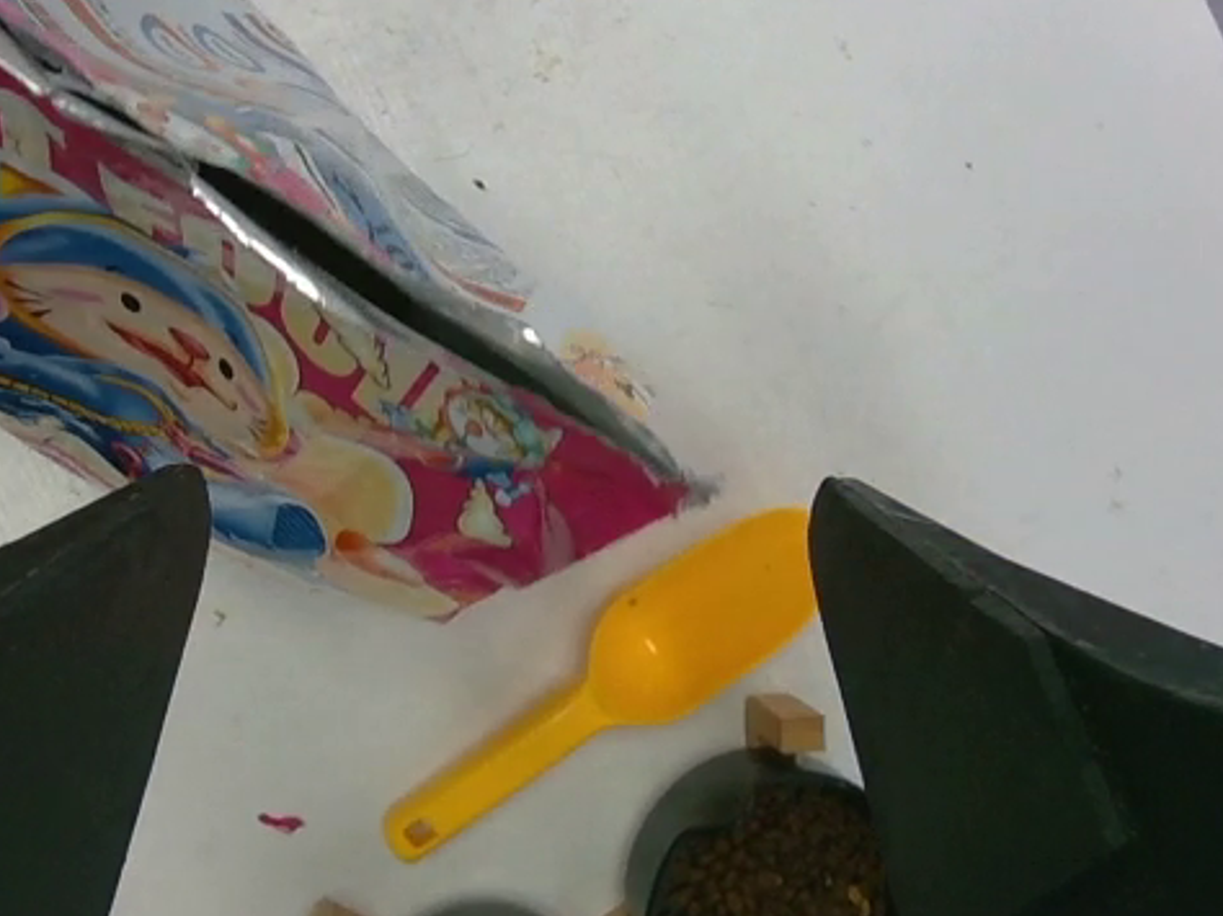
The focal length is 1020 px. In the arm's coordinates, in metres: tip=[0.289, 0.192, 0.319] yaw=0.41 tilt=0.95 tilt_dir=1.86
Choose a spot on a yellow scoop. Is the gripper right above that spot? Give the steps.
Yellow scoop: pixel (679, 633)
Going straight down, the gripper lands at: (396, 461)
Offset right in the image ≈ 0.121 m
Offset up in the image ≈ -0.075 m
Image right, in the arm's axes = (cos(yaw), sin(yaw)) = (cos(0.41), sin(0.41)) = (0.917, 0.399)
Image up, in the arm's axes = (-sin(yaw), cos(yaw)) = (-0.399, 0.917)
Move = offset right × image right + offset up × image up = 0.121 × (0.917, 0.399) + (-0.075) × (-0.399, 0.917) = (0.141, -0.020) m
Target = tip + move = (0.289, 0.192) + (0.141, -0.020) = (0.430, 0.172) m
Distance to move = √(0.141² + (-0.020)²) = 0.142 m
Lined up (within 0.02 m)? 0.142 ≥ 0.02, so no
